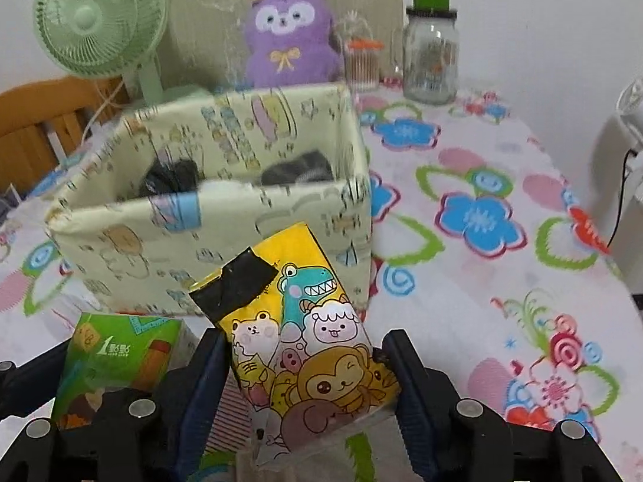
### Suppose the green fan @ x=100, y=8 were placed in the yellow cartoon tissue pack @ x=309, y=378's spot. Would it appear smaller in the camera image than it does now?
No

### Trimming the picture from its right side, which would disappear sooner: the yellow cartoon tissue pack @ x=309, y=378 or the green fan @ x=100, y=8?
The yellow cartoon tissue pack

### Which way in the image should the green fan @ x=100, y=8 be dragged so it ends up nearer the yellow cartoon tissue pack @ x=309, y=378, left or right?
Right

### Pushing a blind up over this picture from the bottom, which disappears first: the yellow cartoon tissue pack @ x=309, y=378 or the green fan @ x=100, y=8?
The yellow cartoon tissue pack

